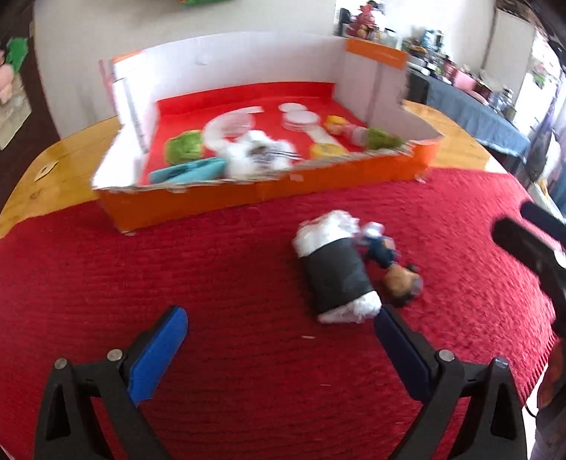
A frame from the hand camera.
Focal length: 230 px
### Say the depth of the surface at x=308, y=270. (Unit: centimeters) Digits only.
12

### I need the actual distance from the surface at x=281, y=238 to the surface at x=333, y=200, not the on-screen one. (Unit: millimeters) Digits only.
53

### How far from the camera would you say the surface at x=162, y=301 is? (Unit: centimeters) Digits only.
11

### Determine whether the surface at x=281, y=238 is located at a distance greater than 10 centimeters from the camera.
Yes

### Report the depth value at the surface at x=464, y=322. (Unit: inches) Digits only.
4

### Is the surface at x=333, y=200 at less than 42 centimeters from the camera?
Yes

